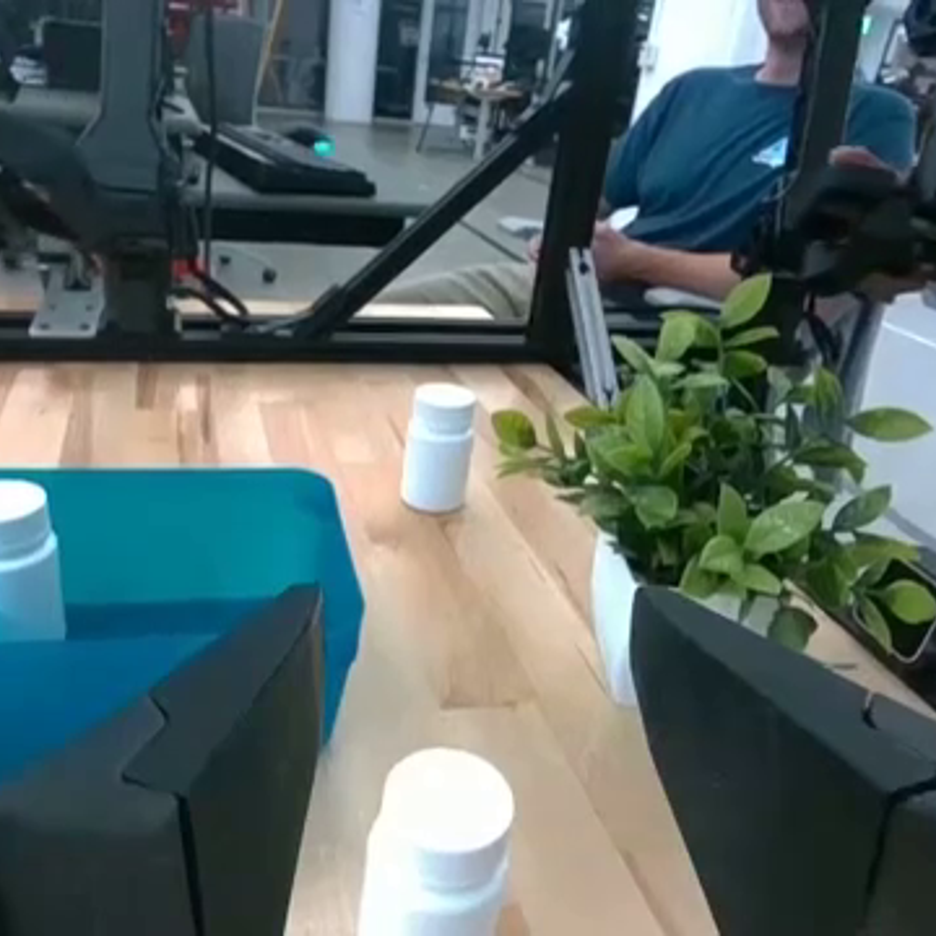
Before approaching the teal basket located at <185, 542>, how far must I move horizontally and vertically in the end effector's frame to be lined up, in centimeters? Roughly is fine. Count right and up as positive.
(-12, -11)

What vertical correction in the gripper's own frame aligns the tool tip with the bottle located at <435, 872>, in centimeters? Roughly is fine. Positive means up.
-12

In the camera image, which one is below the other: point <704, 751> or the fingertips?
Point <704, 751>.

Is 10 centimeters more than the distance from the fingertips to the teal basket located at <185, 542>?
Nope.

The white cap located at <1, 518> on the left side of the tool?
Yep.

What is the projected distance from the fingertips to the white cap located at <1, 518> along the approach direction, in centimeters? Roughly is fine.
20

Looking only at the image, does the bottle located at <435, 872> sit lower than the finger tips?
Yep.

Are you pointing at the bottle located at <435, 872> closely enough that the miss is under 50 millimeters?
Nope.

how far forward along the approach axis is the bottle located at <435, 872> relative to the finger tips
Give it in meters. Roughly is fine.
0.07

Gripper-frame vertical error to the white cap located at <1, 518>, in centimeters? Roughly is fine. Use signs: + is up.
-7

